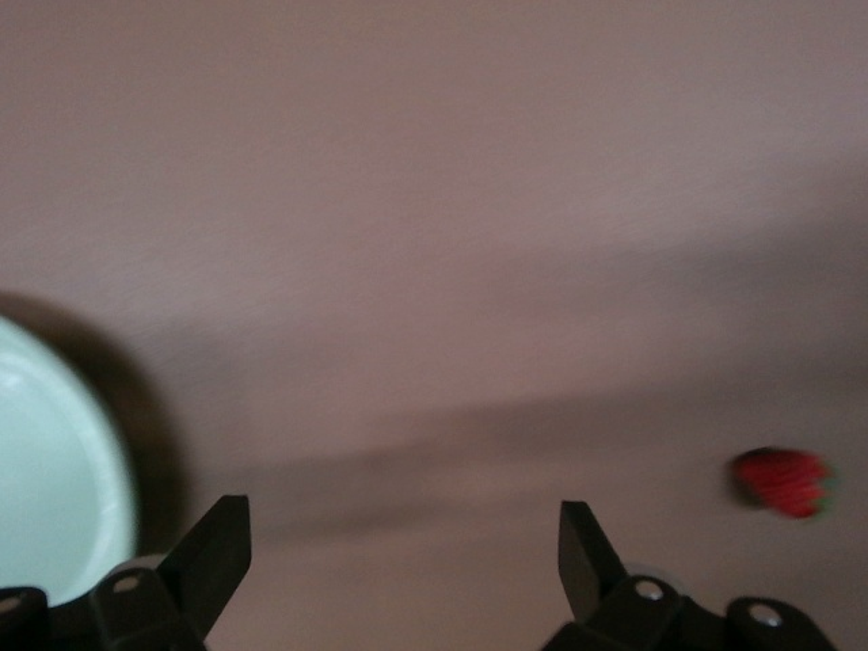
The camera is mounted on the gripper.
- Alignment check: must the pale mint-green plate at pixel column 68, row 502 move left or right in the picture to be in line with the fixed gripper?
- right
- Can you tell me if the red strawberry at pixel column 788, row 480 is right or left of the pale mint-green plate at pixel column 68, row 502 in this shot?
- right
